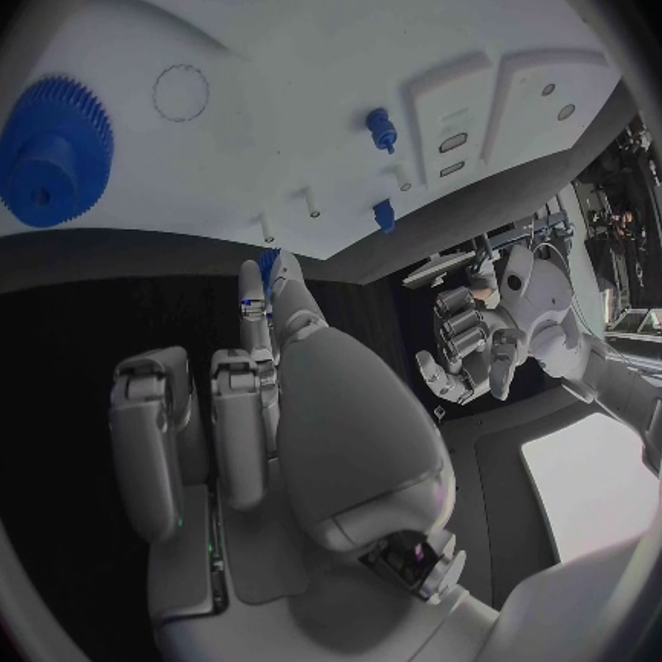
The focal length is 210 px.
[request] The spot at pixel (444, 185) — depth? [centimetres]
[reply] 17.5 centimetres
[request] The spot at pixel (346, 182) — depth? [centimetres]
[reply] 14.8 centimetres
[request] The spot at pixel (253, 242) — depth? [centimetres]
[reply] 18.1 centimetres
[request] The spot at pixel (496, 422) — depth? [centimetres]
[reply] 224.4 centimetres
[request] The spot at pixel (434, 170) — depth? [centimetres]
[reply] 14.5 centimetres
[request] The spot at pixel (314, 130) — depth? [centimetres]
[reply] 9.2 centimetres
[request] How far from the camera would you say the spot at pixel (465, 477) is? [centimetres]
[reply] 171.0 centimetres
